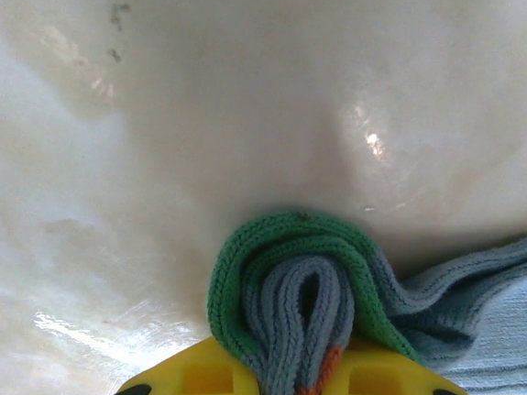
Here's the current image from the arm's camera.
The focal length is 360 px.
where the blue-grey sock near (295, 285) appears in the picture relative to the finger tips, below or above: above
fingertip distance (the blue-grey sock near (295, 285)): 3 cm
